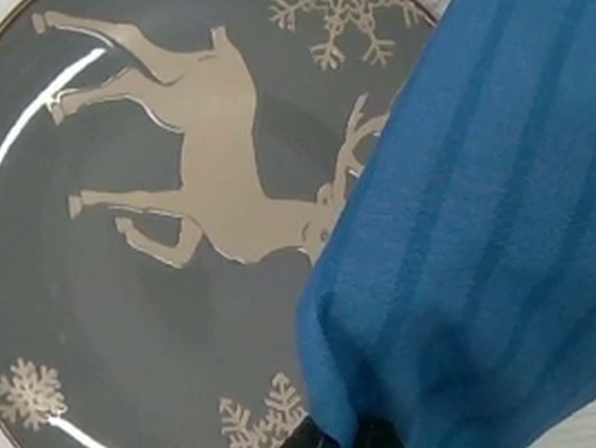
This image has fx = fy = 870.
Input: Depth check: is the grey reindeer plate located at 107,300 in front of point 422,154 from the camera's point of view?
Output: No.
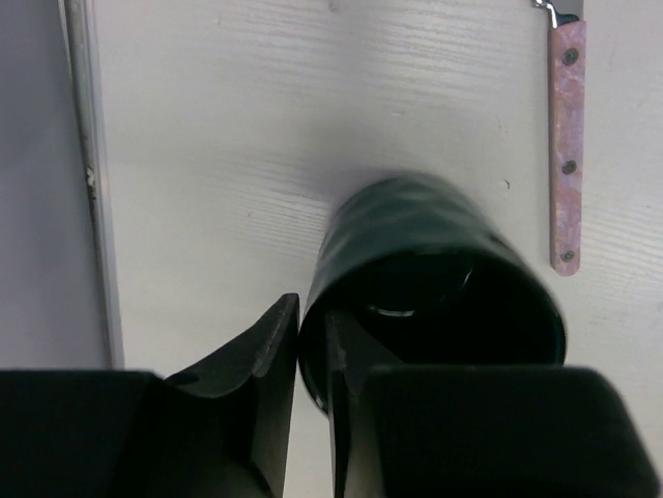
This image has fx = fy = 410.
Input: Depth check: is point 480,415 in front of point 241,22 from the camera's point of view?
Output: Yes.
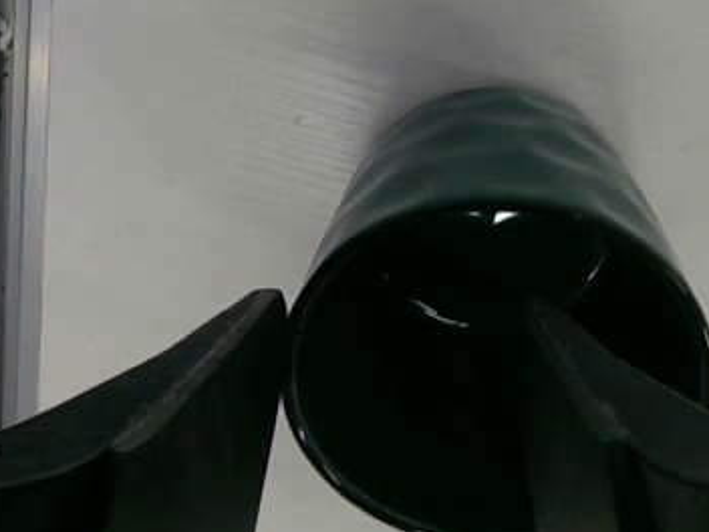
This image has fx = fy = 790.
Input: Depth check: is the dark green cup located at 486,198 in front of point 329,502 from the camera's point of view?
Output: Yes.
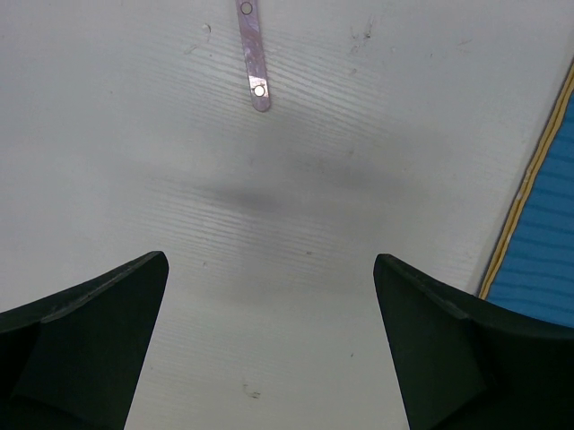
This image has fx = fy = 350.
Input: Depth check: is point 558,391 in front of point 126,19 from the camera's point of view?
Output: Yes.
